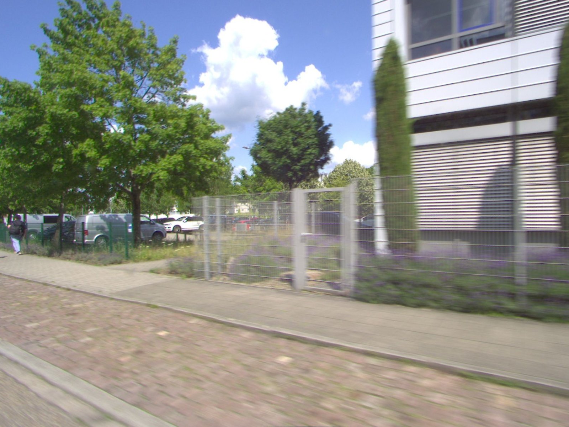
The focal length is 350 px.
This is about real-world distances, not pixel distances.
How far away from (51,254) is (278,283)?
38.0ft

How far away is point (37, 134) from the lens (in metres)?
12.5

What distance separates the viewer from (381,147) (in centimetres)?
591

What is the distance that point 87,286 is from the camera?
785 centimetres

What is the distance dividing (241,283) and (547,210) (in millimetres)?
6391

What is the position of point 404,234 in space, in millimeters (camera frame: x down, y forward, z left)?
(341, 5718, -2013)

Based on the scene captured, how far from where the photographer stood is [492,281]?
4.61 m

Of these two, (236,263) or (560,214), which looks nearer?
(560,214)

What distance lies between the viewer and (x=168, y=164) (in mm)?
13009

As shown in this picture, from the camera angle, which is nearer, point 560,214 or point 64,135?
point 560,214

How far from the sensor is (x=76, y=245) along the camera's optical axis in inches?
617

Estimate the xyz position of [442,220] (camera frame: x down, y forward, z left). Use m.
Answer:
(0.14, 7.61, -3.54)

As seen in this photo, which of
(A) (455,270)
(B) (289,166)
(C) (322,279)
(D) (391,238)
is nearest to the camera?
(A) (455,270)

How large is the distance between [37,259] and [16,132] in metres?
4.35

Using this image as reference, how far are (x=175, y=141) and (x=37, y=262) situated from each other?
20.1 feet

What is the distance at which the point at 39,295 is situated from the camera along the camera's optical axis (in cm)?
745

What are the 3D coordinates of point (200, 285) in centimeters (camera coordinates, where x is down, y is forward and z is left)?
(148, 750, 178)

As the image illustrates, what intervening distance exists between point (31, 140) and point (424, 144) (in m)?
13.2

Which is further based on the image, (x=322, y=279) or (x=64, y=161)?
(x=64, y=161)

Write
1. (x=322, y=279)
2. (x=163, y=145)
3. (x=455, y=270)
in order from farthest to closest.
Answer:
1. (x=163, y=145)
2. (x=322, y=279)
3. (x=455, y=270)

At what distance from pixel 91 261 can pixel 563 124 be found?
13725mm

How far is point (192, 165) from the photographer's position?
13988 mm

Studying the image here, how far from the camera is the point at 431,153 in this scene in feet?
25.4
